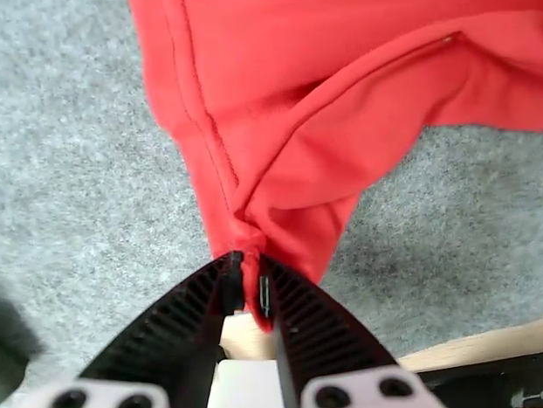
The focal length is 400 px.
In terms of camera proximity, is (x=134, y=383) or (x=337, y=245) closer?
(x=134, y=383)

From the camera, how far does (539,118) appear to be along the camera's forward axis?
155 mm

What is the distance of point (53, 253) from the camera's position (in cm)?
19.4

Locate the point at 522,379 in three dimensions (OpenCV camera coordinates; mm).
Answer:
(141, 99, 226)

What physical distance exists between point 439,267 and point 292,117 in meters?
0.110

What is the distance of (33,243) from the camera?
192mm

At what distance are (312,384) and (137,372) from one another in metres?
0.036

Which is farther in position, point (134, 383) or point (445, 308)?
point (445, 308)

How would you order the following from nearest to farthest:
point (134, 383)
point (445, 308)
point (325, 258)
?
point (134, 383), point (325, 258), point (445, 308)

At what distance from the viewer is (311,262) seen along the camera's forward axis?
6.45 inches

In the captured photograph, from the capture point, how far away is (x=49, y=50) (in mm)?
155

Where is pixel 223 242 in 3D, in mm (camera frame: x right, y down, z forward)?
(-21, 17, 172)

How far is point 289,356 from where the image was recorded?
8.8 cm

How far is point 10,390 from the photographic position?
0.668 ft

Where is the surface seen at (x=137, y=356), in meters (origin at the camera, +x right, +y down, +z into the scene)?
(-0.029, 0.033, 0.086)

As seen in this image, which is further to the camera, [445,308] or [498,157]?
[445,308]

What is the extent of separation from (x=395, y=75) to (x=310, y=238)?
0.231ft

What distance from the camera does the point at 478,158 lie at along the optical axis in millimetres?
174

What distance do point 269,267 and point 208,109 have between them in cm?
6.7

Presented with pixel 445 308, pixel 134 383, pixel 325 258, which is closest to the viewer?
pixel 134 383

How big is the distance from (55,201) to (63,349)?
9.4 centimetres

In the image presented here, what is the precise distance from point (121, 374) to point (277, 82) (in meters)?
0.109

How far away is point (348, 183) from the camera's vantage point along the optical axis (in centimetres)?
16.0
